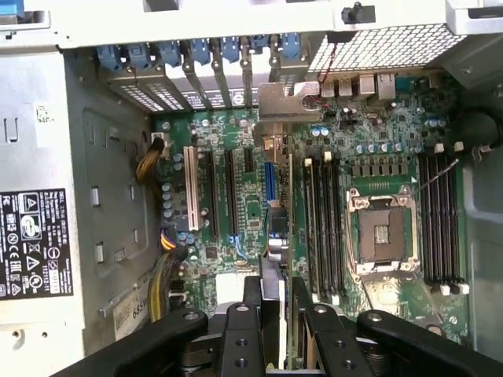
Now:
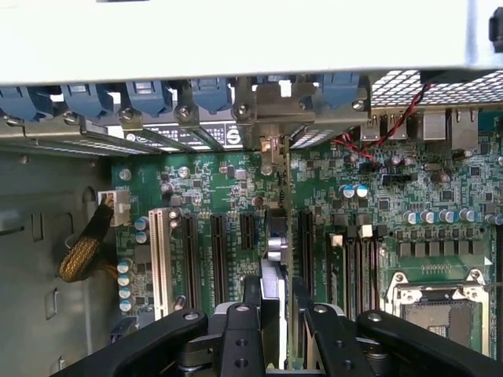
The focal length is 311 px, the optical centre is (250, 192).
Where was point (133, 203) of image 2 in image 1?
[171, 145]
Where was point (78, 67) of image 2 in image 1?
[182, 33]
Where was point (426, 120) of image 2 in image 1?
[361, 81]
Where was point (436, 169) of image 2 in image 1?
[375, 117]
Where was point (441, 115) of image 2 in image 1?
[371, 77]
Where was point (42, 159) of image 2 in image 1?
[125, 104]
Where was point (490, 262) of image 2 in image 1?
[415, 180]
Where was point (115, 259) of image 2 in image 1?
[160, 182]
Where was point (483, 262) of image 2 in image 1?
[411, 180]
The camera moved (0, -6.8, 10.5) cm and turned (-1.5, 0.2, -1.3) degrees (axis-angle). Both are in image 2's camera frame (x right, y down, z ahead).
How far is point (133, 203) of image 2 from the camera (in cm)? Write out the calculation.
Same point in image 1: (171, 145)
Lens distortion: small
With the camera's turn undone = (171, 145) rotated by (1.5, -0.2, 1.3) degrees = (171, 135)
Shift in y = 135 - 203 = -68 px
Pixels from centre = 135 - 192 = -57 px
Depth = (focal length * move down - pixels from centre * move ahead) / shift = (311 * (-6.8) - (-57) * 10.5) / (-68) = (-2114.8 - (-598.5)) / (-68) = -1516.3 / (-68) = 22.3 cm
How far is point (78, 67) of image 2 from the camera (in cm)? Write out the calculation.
Same point in image 1: (182, 33)
Lens distortion: small
With the camera's turn undone = (182, 33) rotated by (1.5, -0.2, 1.3) degrees = (184, 21)
Shift in x = 184 - 78 = 106 px
Pixels from centre = 184 - 250 = -66 px
Depth = (focal length * move right - pixels from centre * move ahead) / shift = (311 * 0 - (-66) * 10.5) / 106 = (0 - (-693)) / 106 = 693 / 106 = 6.5 cm
